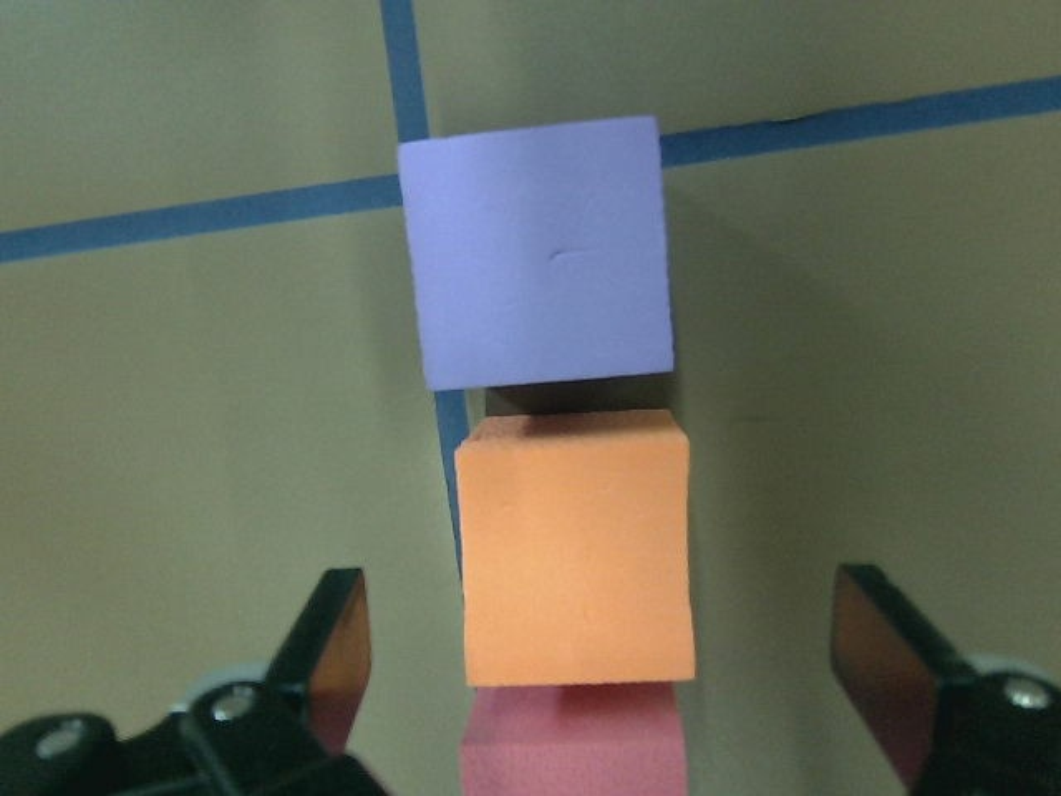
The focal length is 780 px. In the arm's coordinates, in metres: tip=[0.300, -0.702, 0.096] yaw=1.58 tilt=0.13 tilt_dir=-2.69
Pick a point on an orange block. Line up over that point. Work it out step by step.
Orange block: pixel (572, 498)
Where the gripper would land: (601, 539)
Offset right in the image ~ -0.007 m
Offset up in the image ~ 0.010 m
Image right, in the arm's axes = (cos(yaw), sin(yaw)) = (cos(1.58), sin(1.58)) = (-0.009, 1.000)
Image up, in the arm's axes = (-sin(yaw), cos(yaw)) = (-1.000, -0.009)
Move = offset right * image right + offset up * image up = -0.007 * (-0.009, 1.000) + 0.010 * (-1.000, -0.009) = (-0.010, -0.007) m
Goal = tip + move = (0.300, -0.702) + (-0.010, -0.007) = (0.290, -0.709) m
Length of the move = sqrt((-0.010)**2 + (-0.007)**2) = 0.012 m
Lined up before the move (within 0.02 m)? 0.012 < 0.02, so yes
